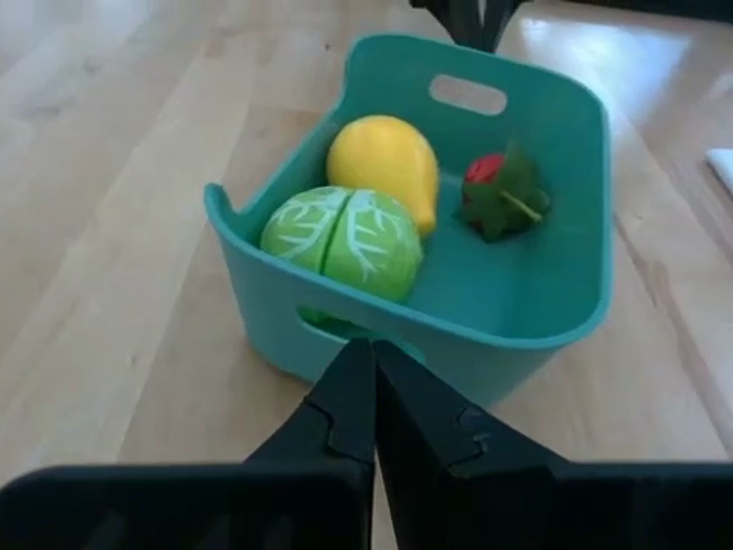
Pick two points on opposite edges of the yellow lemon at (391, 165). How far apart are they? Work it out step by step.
Actual span ≈ 4.3 cm
Opposite edges: (338, 135), (435, 190)
Span in the image = √((435 − 338)² + (190 − 135)²) = 112 px
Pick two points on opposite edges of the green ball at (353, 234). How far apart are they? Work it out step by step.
Actual span ≈ 4.9 cm
Opposite edges: (280, 207), (420, 259)
Span in the image = √((420 − 280)² + (259 − 207)²) = 149 px
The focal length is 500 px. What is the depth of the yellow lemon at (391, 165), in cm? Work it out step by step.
Depth = focal length × actual span / span in the image = 500 × 4.3 / 112 = 19.2 cm
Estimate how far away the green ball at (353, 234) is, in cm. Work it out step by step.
Depth = focal length × actual span / span in the image = 500 × 4.9 / 149 = 16.4 cm
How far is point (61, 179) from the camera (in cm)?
21.7
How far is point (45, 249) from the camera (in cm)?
18.7
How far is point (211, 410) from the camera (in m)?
0.149
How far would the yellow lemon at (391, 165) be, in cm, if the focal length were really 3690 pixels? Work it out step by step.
Depth = focal length × actual span / span in the image = 3690 × 4.3 / 112 = 141.7 cm
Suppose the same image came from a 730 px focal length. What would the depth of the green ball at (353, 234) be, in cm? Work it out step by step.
Depth = focal length × actual span / span in the image = 730 × 4.9 / 149 = 24.0 cm
